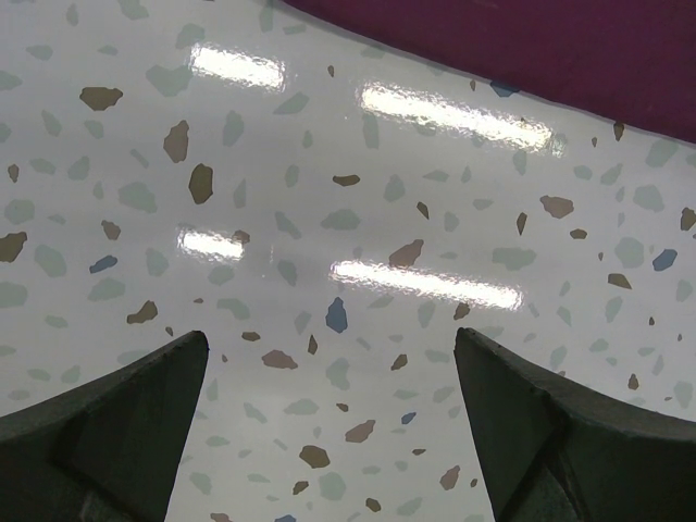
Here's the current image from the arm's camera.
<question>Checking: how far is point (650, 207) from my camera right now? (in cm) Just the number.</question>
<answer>24.1</answer>
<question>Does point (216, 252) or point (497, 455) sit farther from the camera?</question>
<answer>point (216, 252)</answer>
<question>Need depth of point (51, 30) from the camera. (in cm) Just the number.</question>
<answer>19.2</answer>
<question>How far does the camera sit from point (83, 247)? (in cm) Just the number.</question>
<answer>22.2</answer>
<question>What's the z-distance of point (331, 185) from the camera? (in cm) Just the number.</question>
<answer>22.3</answer>
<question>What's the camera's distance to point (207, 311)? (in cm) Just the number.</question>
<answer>23.8</answer>
